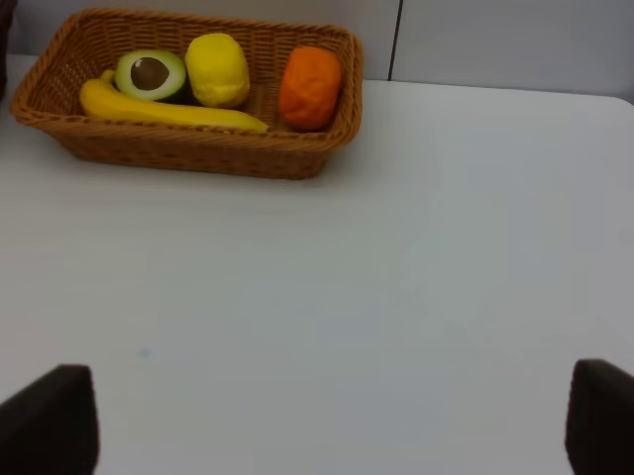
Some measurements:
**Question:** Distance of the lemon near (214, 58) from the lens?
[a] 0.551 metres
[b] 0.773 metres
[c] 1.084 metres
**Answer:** [a]

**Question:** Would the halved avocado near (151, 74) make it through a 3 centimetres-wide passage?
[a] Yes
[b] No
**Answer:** [b]

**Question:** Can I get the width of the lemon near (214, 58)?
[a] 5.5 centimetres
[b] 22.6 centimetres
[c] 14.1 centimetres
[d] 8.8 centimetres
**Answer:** [a]

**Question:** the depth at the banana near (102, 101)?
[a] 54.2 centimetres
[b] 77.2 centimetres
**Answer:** [a]

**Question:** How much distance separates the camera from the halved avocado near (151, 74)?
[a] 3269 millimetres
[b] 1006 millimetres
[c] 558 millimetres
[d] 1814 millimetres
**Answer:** [c]

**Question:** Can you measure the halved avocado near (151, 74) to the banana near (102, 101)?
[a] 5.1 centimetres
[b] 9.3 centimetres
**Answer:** [a]

